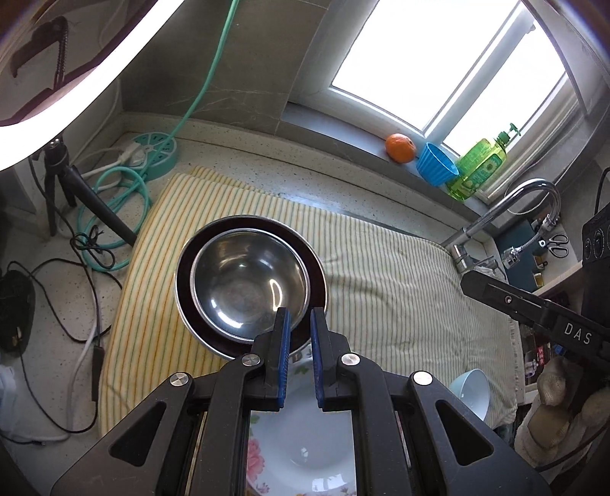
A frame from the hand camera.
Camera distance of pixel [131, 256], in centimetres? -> 23.5 centimetres
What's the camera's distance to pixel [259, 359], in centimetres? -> 7.9 centimetres
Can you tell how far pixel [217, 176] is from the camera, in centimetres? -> 38.1 centimetres
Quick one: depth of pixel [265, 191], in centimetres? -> 40.8 centimetres
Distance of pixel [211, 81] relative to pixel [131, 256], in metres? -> 0.328 metres
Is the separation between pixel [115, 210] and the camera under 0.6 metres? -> Yes
